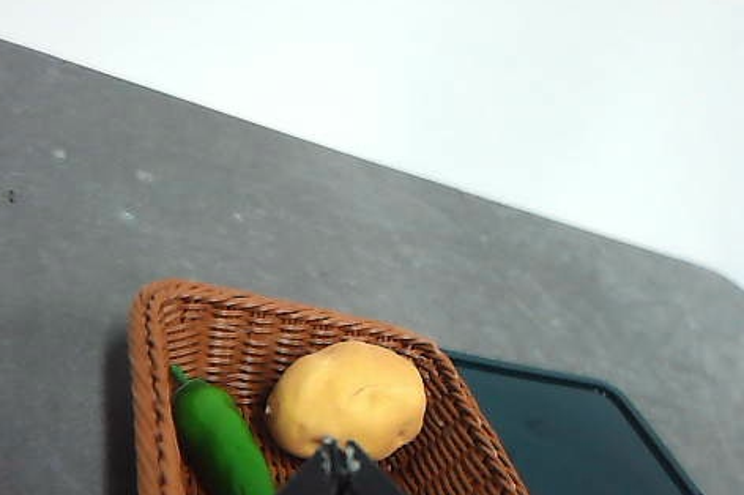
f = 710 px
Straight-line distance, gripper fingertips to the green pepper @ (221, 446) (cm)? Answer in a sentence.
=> The distance separating the green pepper @ (221, 446) from the fingertips is 20.5 cm.
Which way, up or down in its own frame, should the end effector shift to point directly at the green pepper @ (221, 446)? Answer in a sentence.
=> To aim directly at the green pepper @ (221, 446), the end effector must shift, in its own frame, down.
